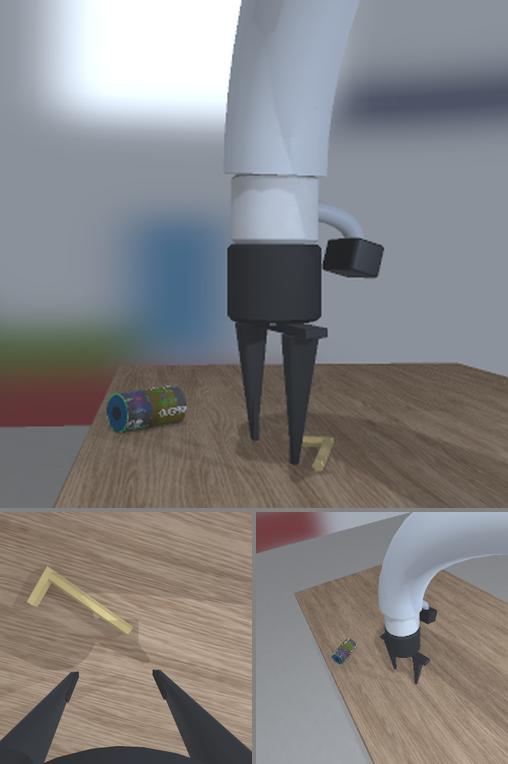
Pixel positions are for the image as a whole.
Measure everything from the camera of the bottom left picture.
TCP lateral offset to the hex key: 2.6cm left
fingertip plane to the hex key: 0.9cm
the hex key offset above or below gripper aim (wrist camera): 5.4cm up
